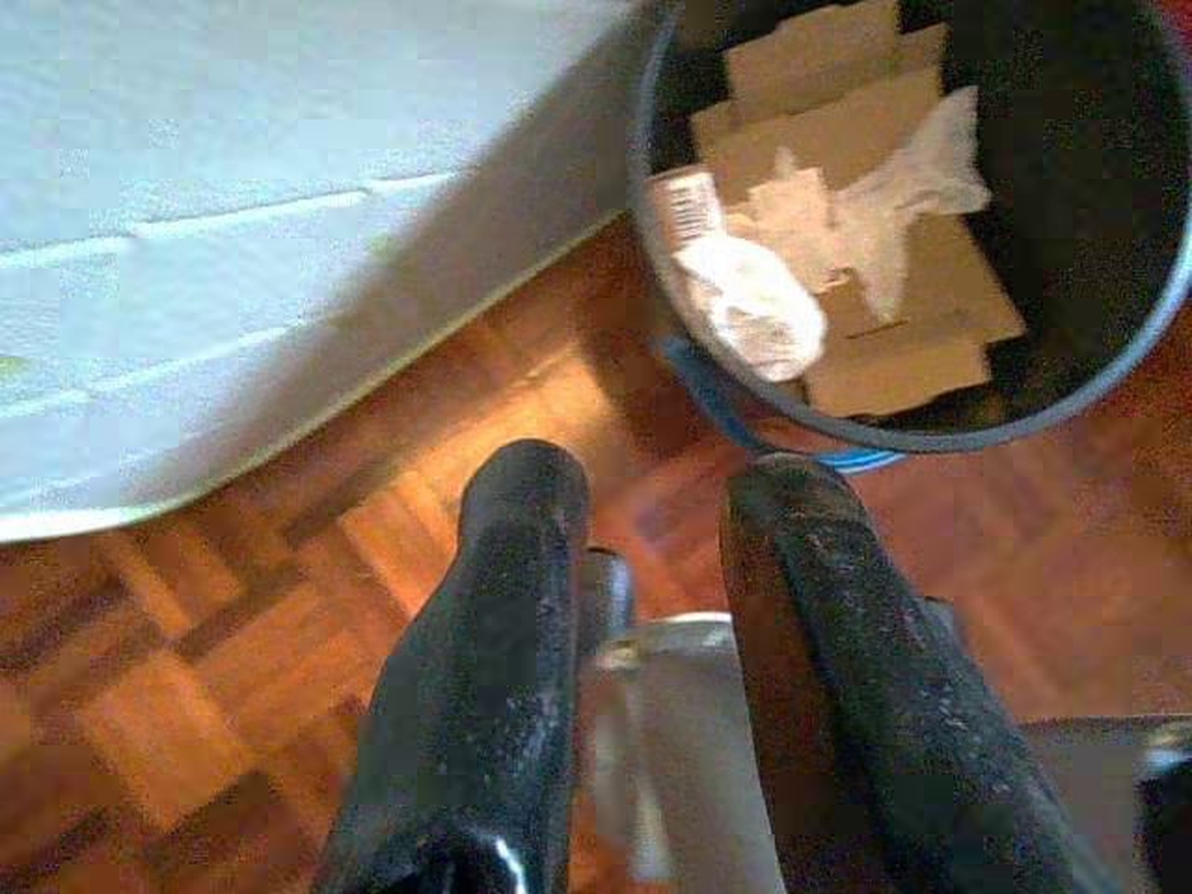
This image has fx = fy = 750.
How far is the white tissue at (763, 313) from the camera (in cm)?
47.2
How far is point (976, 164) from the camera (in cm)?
49.4
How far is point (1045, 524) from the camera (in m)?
0.644
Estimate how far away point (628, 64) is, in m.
0.384
